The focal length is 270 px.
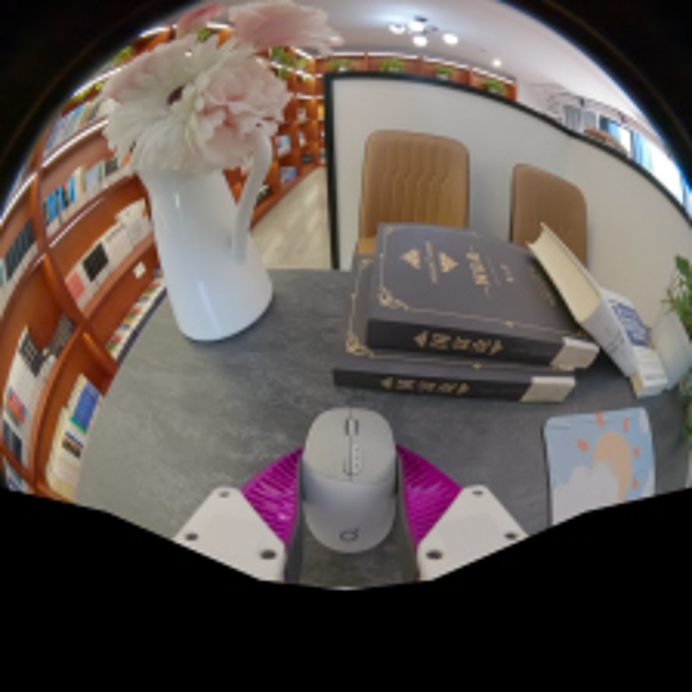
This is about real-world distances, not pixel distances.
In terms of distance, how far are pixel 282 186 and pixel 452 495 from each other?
10.901 ft

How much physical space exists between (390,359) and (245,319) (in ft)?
0.51

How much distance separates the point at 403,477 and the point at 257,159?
8.46 inches

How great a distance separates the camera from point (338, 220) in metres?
1.19

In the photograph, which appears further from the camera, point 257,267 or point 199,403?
point 257,267

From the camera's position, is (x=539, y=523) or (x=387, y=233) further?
(x=387, y=233)

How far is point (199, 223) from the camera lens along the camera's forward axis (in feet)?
0.63

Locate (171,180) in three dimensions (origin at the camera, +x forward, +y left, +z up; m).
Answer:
(0.151, 0.142, 0.133)

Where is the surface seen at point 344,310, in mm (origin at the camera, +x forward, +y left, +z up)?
(244, 2, 31)

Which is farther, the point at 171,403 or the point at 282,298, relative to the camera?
the point at 282,298

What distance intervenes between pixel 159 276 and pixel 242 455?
1.74 metres

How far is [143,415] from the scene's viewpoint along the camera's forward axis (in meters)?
0.21

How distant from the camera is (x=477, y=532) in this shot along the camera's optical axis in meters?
0.07

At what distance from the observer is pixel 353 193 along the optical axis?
3.510 feet

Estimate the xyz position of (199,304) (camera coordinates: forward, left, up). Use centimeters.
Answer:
(23.7, 14.5, 4.0)

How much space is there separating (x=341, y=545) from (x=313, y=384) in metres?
0.14

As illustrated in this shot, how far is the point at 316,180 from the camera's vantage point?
11.000 feet

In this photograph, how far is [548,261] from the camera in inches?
8.93

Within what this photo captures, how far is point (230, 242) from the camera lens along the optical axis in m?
0.22

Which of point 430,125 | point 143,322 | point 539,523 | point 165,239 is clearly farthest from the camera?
point 143,322

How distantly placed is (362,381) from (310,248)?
1974 millimetres

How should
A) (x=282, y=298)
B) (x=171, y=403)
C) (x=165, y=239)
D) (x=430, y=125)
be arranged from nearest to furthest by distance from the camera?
(x=165, y=239) < (x=171, y=403) < (x=282, y=298) < (x=430, y=125)

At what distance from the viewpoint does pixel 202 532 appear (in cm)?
6.4
